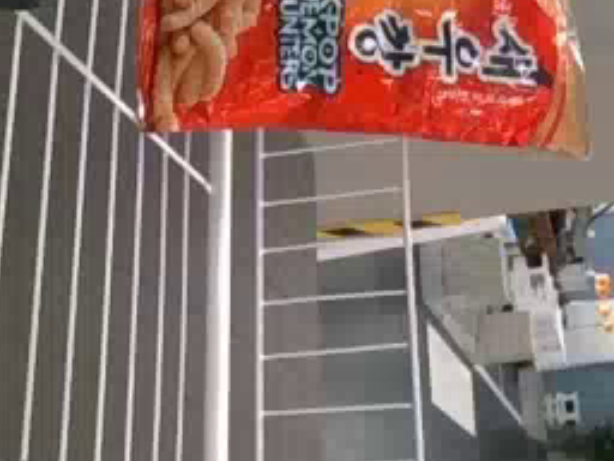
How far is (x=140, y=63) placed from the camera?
43.9 centimetres

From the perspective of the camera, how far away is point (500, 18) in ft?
1.452

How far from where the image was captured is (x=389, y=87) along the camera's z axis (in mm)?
440

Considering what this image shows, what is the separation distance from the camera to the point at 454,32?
44.2 cm

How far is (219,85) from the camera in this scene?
16.94 inches

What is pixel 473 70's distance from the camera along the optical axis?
443 mm

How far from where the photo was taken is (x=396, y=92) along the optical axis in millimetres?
440
